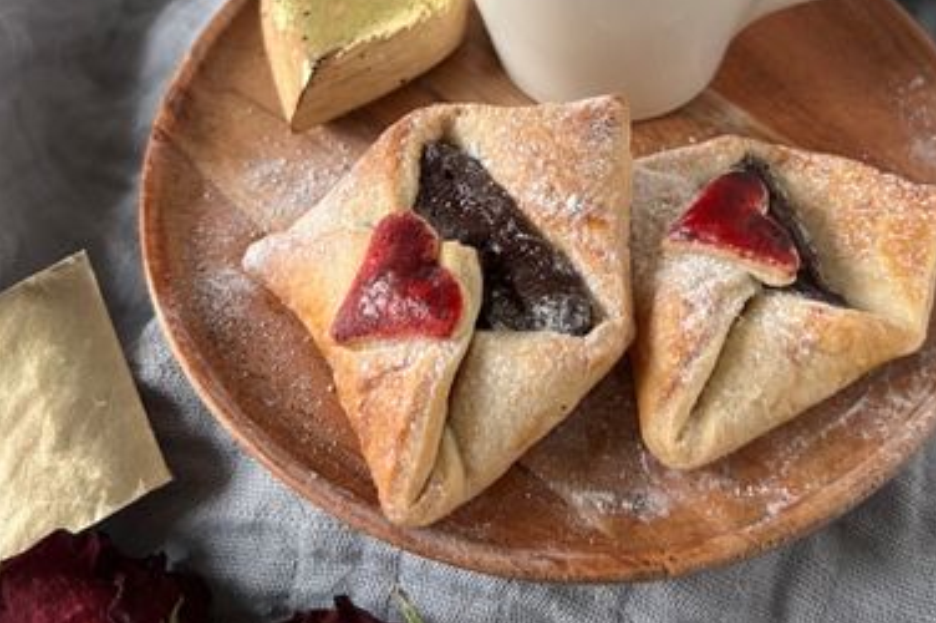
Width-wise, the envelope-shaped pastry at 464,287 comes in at 0.09 metres.
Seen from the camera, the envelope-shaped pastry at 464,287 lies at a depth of 0.43 metres.
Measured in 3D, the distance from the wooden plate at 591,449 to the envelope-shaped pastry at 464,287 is 0.04 metres.
